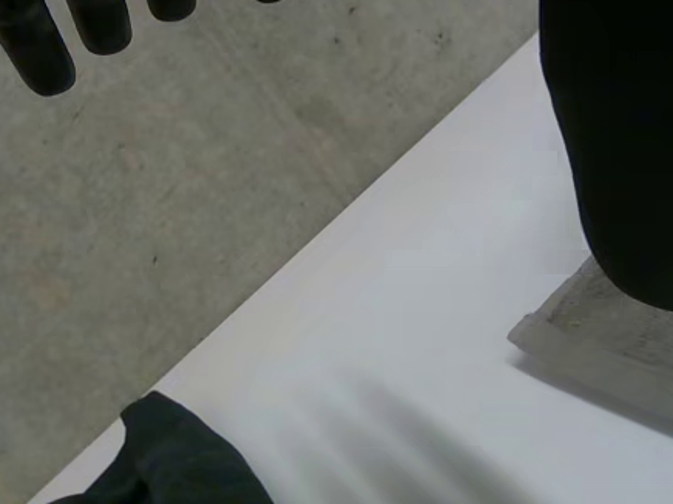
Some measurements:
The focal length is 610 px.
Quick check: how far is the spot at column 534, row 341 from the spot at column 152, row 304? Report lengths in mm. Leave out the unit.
424

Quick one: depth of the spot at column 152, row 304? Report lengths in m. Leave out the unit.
0.628

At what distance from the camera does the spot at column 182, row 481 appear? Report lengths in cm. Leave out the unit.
35.3

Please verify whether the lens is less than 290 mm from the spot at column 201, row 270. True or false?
False.

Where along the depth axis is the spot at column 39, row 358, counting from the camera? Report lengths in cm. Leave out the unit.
59.0

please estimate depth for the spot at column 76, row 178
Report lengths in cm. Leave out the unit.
58.0

